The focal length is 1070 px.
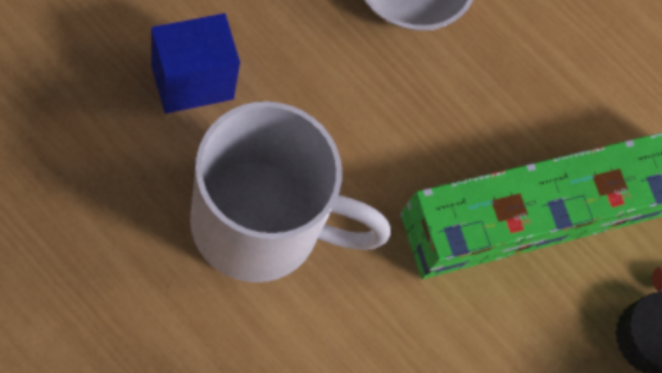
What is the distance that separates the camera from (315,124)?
1.917ft

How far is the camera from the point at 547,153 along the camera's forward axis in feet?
2.291

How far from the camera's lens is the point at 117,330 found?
0.615 meters

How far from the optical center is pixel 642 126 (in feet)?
2.351

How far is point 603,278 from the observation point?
674mm

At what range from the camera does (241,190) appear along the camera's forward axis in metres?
0.652

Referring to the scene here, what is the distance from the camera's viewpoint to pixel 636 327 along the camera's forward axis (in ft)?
2.107

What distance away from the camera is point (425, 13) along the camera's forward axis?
0.715 metres

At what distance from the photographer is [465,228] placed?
0.625m
